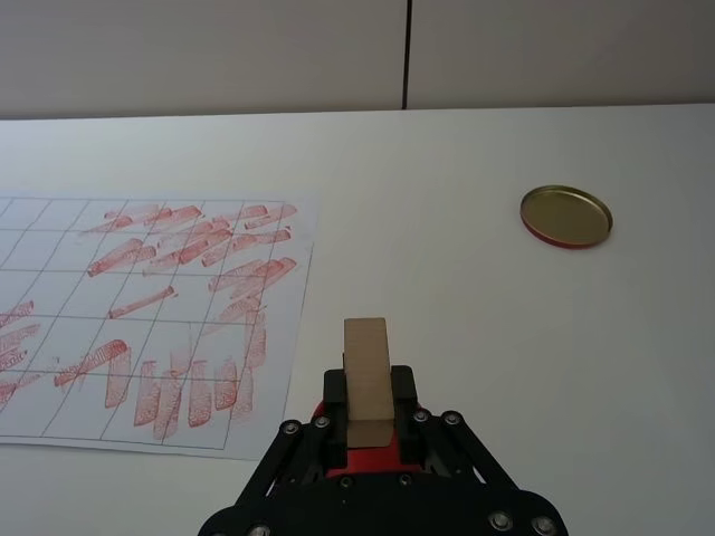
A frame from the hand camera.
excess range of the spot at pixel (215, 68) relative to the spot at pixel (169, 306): 117 mm.
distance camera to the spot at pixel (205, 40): 387 mm.
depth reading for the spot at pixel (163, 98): 427 mm.
